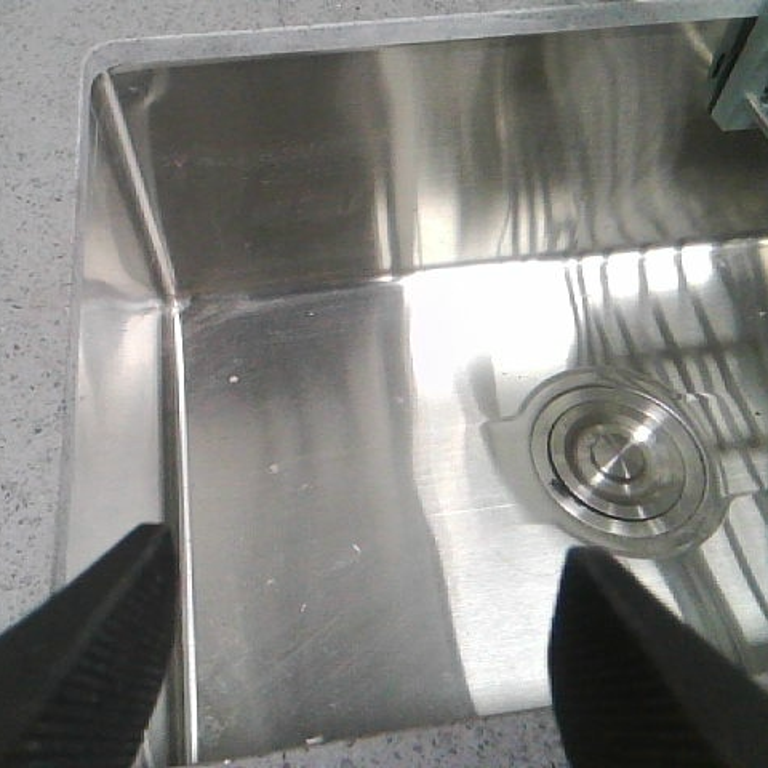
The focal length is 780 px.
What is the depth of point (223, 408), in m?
0.503
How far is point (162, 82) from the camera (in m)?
0.411
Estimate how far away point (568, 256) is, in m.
0.588
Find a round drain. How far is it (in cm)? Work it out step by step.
Position in the image: (621, 456)
Opposite edges: (580, 371), (663, 554)
Size in pixels = √((663 − 580)² + (554 − 371)²) = 201 px
Physical size ≈ 12.9 cm
Distance = focal length × physical size ÷ size in pixels = 780 × 12.9 ÷ 201 = 50.1 cm
